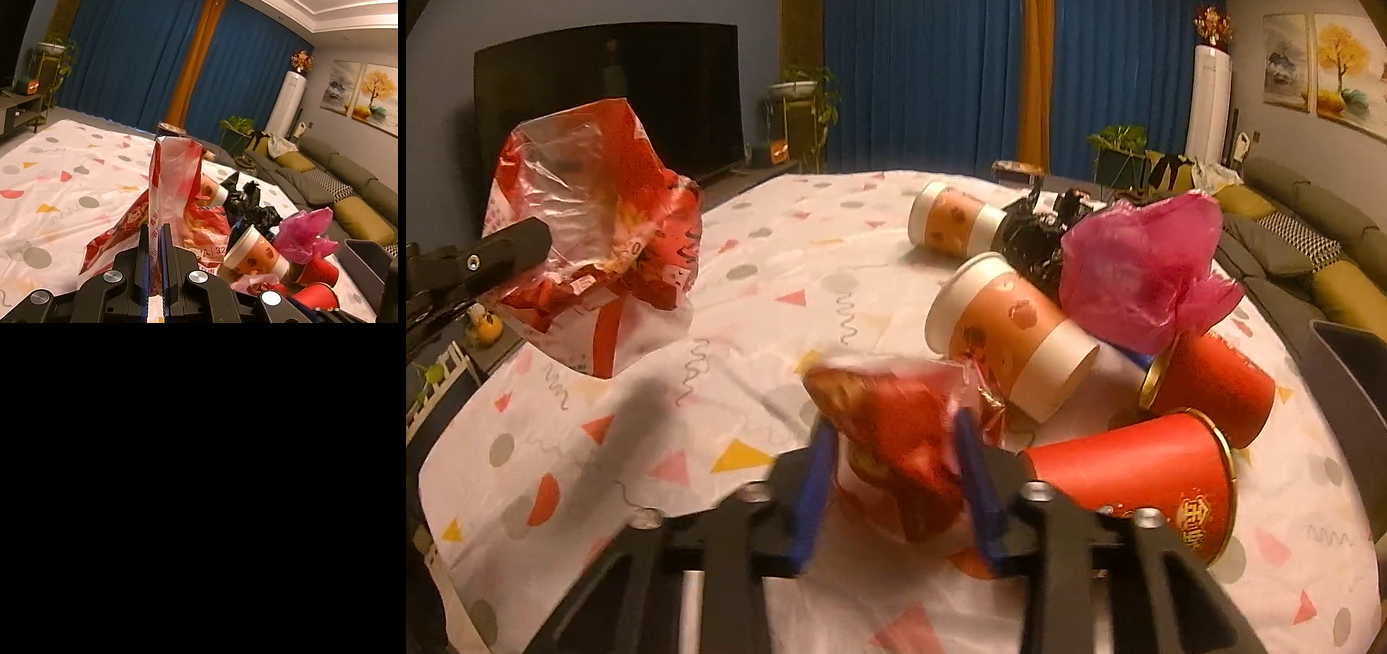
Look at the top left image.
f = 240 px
What's the depth of the patterned tablecloth at (12, 221) in this frame? 20.8 centimeters.
Say how far the patterned tablecloth at (12, 221) is from the spot at (80, 33). 333.0 centimeters.
Which of these is closer to the viewer: the red-and-white plastic bag at (177, 176) or the spot at (80, 33)? The red-and-white plastic bag at (177, 176).
What is the distance between the camera and the spot at (145, 58)? 295.4 centimeters.
What's the range from the camera to the spot at (234, 123)? 165.3 centimeters.
